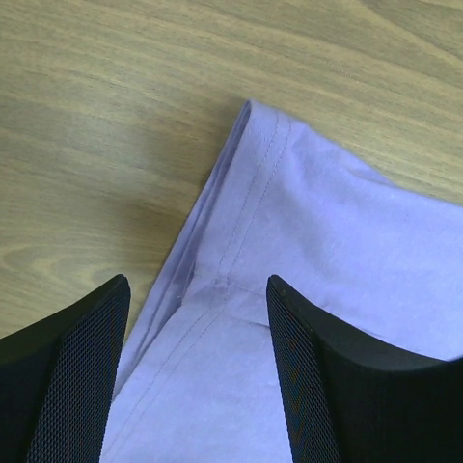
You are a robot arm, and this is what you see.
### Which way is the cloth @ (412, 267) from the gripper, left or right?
right

